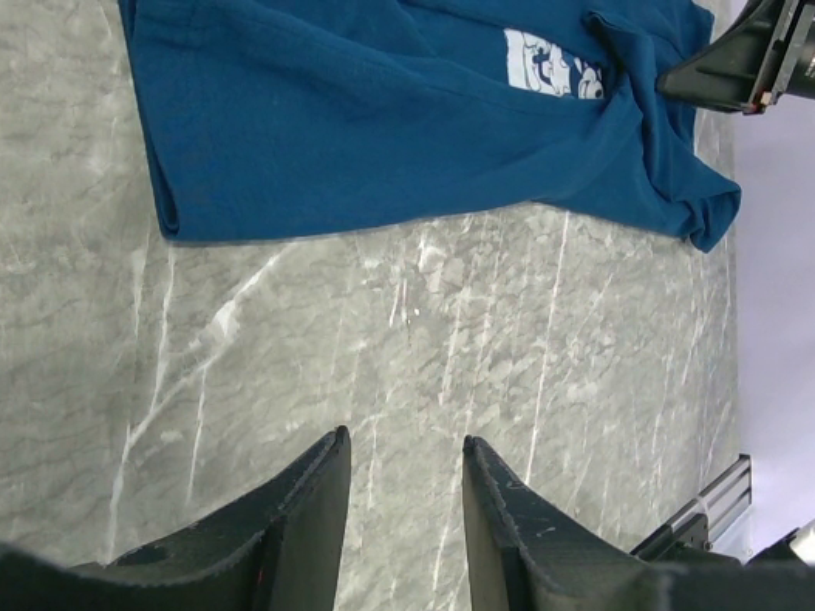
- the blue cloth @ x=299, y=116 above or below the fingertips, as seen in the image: above
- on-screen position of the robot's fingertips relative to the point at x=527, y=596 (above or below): above
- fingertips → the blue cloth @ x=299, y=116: 20.2 centimeters
